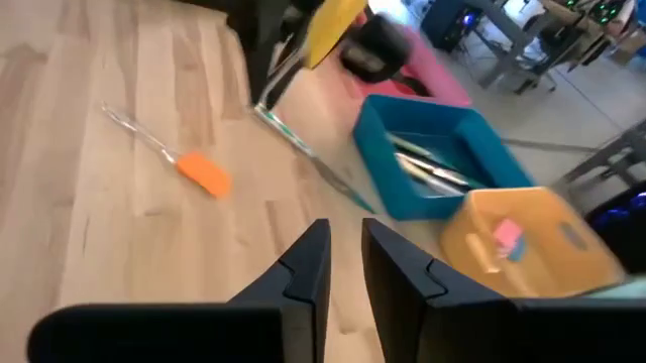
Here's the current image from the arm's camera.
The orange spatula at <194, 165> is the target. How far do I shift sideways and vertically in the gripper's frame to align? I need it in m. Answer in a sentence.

To center the orange spatula at <194, 165> on the tool axis, the gripper moves 0.150 m left and 0.057 m down.

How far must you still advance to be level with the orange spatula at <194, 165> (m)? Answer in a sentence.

Along the tool axis, the orange spatula at <194, 165> sits beyond the tool tip by 0.244 m.

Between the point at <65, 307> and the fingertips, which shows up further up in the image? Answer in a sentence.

The fingertips are further up in the image.

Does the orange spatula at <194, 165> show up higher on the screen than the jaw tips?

Yes.

